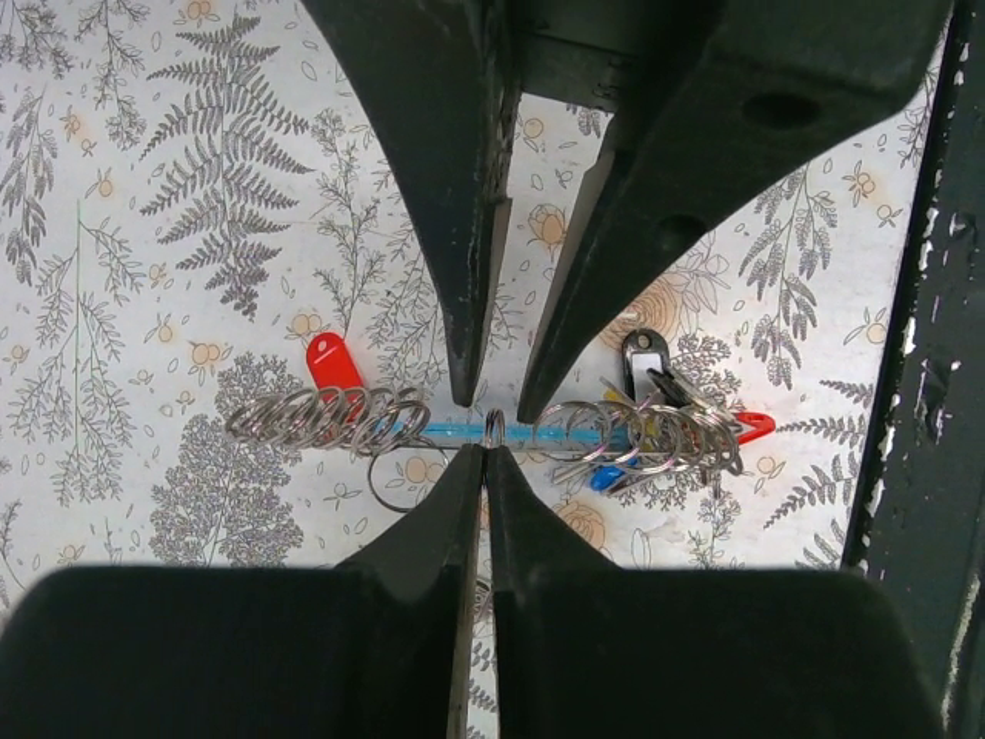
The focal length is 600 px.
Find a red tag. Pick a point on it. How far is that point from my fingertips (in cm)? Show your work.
Where the fingertips would meet: at (480, 452), depth ≈ 14.9 cm
Red tag: at (330, 361), depth ≈ 29.7 cm
Forward = object depth - fingertip depth = 29.7 - 14.9 = 14.8 cm
Right of the fingertips ≈ -7.9 cm
Down from the fingertips ≈ -2.7 cm
Straight-line distance = sqrt(forward^2 + right^2 + down^2) = sqrt(14.8^2 + (-7.9)^2 + (-2.7)^2) = 17.0 cm
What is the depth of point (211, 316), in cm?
31.2
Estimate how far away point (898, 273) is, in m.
0.25
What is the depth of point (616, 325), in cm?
27.4
